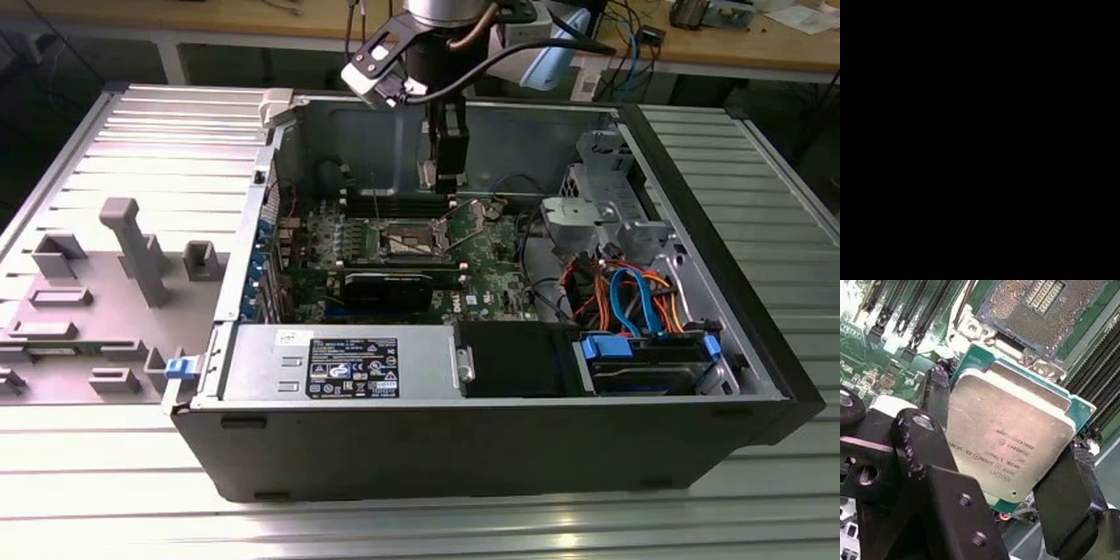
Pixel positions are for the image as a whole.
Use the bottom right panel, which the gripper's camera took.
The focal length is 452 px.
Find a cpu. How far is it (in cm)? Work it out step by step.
Position in the image: (1008, 437)
Edges: (952, 380), (1053, 464)
Apparent size = √((1053 − 952)² + (464 − 380)²) = 131 px
True size ≈ 4.5 cm
Depth = focal length × true size / apparent size = 452 × 4.5 / 131 = 15.5 cm
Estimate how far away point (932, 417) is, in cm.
11.9
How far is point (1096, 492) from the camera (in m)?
0.135
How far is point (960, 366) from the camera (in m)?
0.147
